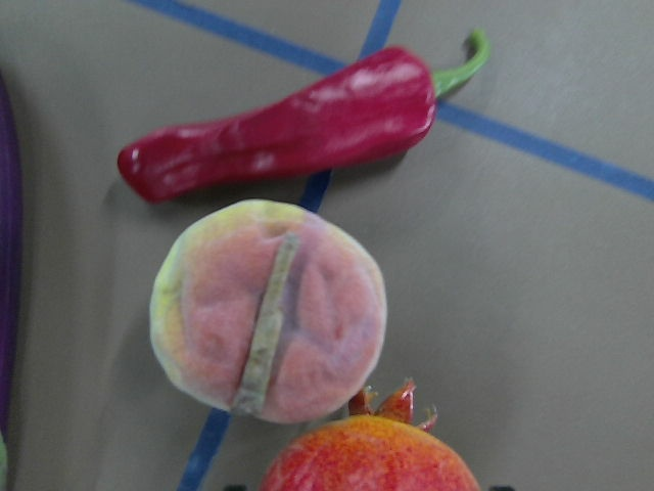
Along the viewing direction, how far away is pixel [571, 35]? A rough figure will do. 0.27 metres.
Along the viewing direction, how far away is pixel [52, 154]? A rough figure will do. 0.25 metres.
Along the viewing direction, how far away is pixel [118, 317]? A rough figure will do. 0.23 metres.
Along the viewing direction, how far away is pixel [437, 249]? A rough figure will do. 0.24 metres.
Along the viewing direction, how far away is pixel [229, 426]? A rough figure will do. 0.23 metres.
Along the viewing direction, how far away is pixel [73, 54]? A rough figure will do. 0.26 metres.
